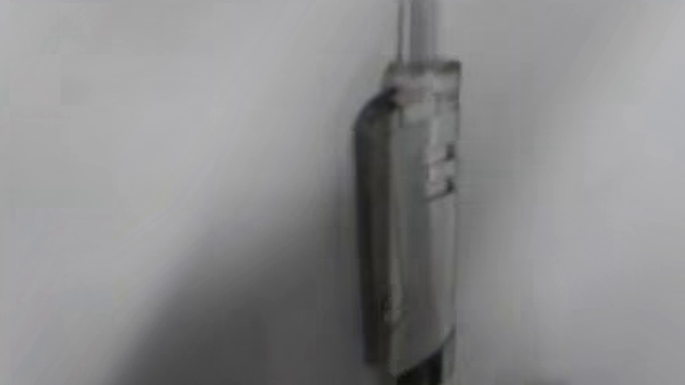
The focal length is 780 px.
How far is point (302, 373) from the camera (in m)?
0.136
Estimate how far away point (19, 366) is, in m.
0.129
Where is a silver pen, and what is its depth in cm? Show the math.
Position in the image: (406, 128)
Opposite edges: (363, 277), (454, 277)
Span in pixels = 454 − 363 = 91 px
Real span ≈ 1.5 cm
Distance = focal length × real span ÷ span in pixels = 780 × 1.5 ÷ 91 = 12.9 cm
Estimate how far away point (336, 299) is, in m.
0.132
